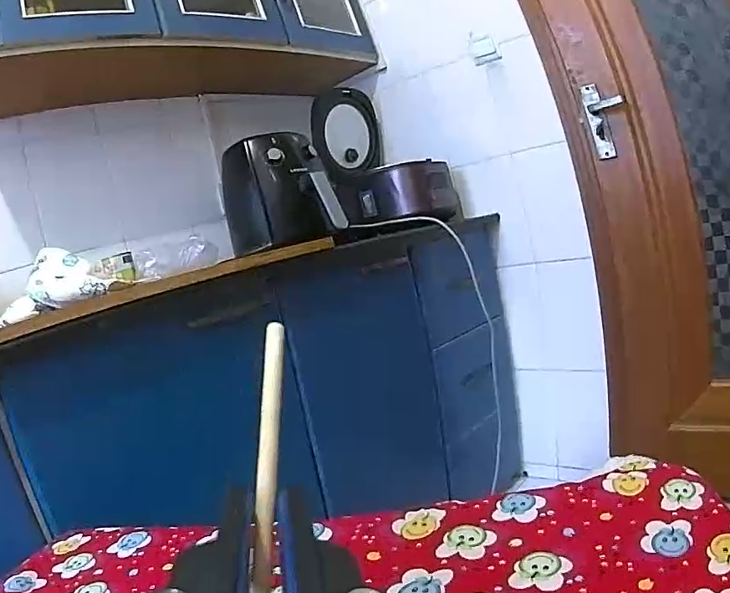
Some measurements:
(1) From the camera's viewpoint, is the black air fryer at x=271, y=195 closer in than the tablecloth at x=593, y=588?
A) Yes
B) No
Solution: B
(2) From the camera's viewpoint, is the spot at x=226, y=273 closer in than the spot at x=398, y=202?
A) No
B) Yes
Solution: B
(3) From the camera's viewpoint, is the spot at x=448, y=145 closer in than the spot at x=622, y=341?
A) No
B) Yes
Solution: A
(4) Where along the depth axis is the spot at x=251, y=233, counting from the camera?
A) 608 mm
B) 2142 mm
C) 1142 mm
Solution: C
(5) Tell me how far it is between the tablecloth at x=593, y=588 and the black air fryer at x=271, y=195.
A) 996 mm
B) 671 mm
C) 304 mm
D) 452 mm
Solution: A
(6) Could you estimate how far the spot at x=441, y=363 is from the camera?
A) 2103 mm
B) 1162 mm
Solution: B
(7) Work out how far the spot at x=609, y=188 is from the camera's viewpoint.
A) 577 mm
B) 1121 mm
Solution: B
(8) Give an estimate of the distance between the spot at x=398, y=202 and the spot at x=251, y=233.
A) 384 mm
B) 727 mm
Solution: A
